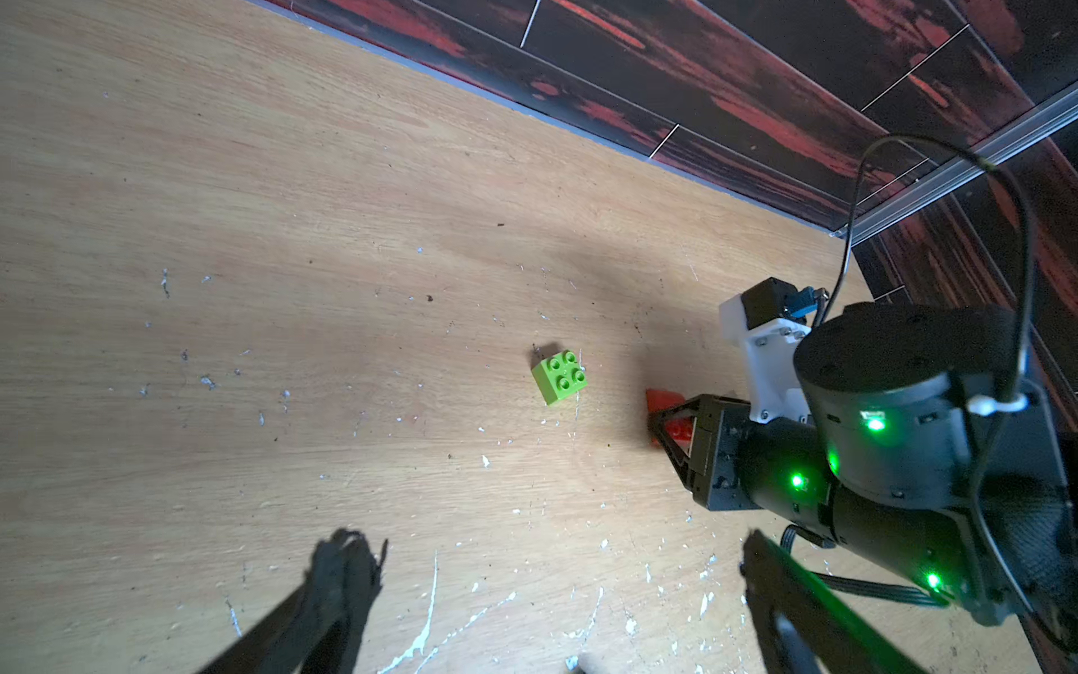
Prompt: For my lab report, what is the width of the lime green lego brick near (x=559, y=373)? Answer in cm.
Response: Around 3.7 cm.

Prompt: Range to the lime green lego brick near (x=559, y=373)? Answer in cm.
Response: Around 30.0 cm.

